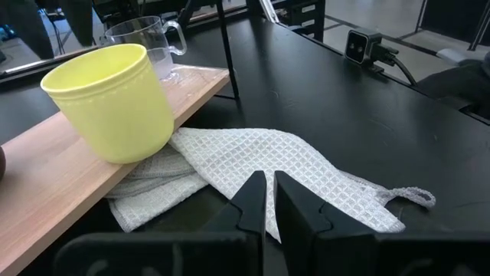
grip width for the bright yellow handled mug (inches):
3
the cloth seen at x=225, y=153 distance to camera (inches):
10
the bright yellow handled mug observed depth (inches):
8
